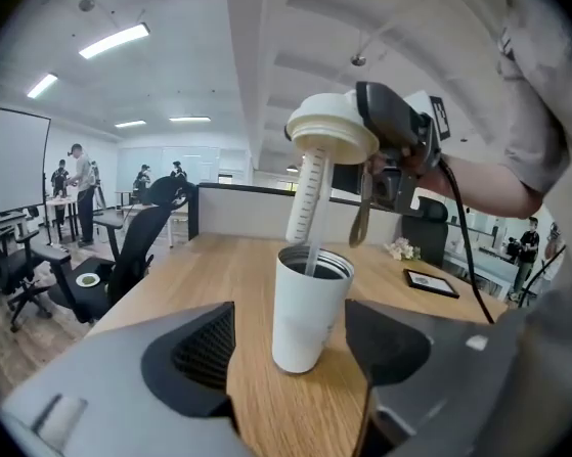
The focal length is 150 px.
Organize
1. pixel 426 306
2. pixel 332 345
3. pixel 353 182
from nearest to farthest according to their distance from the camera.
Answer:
1. pixel 353 182
2. pixel 332 345
3. pixel 426 306

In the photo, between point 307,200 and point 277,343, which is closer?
point 307,200

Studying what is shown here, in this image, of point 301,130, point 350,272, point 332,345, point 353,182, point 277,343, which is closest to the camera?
point 301,130

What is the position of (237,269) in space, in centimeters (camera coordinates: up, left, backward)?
(-12.6, 14.9, -45.9)

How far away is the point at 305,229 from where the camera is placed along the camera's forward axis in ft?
0.466

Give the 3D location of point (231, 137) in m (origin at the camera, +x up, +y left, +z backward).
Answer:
(3.067, 1.850, -4.651)

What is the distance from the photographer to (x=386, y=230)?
0.956 m

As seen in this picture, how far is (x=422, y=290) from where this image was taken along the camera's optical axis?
0.394 m

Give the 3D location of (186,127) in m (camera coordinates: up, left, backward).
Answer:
(3.430, 3.401, -4.217)

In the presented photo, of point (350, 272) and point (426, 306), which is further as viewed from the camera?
point (426, 306)

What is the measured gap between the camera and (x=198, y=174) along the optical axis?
184.86 inches

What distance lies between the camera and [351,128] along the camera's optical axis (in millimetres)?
99

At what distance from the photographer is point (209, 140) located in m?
4.528

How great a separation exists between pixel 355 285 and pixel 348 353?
0.843 feet

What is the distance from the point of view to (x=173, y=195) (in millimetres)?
632

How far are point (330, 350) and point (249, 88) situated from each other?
2191 mm

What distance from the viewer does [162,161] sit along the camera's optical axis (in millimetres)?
4279

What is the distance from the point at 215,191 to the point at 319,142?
73.3 centimetres

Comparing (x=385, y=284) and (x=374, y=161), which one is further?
(x=385, y=284)

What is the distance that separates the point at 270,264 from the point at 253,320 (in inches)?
10.29

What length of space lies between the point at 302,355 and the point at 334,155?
0.222 meters

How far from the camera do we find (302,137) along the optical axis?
12.6 cm

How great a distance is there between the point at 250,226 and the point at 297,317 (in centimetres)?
70.4
